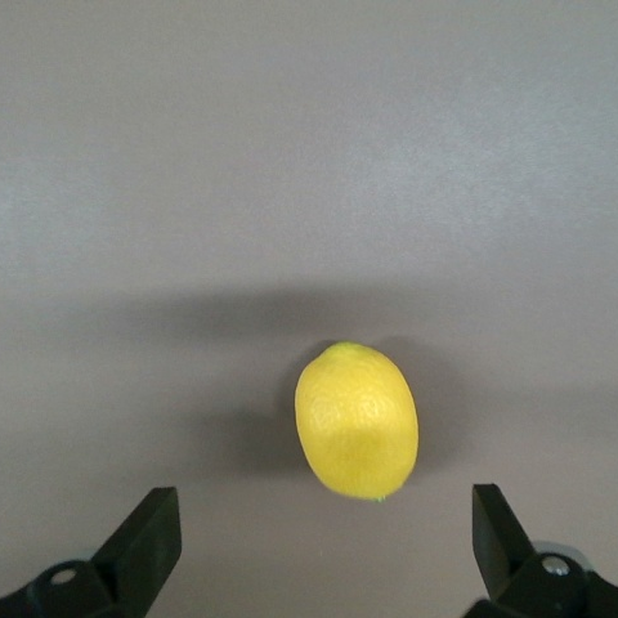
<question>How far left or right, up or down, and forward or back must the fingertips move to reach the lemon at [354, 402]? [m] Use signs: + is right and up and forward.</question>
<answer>+0.009, +0.005, +0.084</answer>
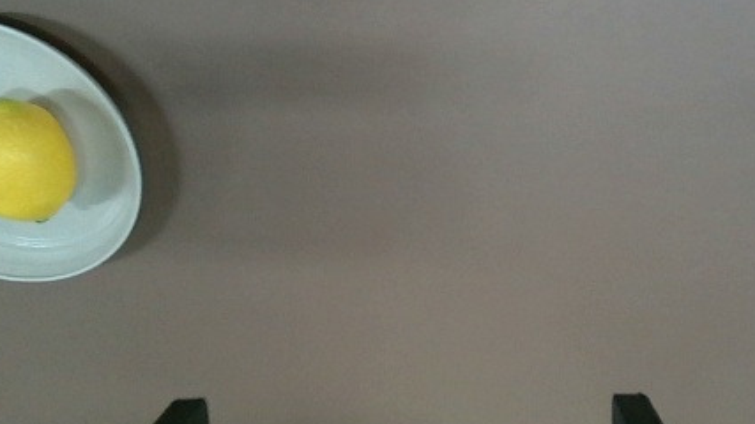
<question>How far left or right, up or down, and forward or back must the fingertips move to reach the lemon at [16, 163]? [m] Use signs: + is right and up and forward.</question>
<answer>-0.257, +0.026, +0.258</answer>
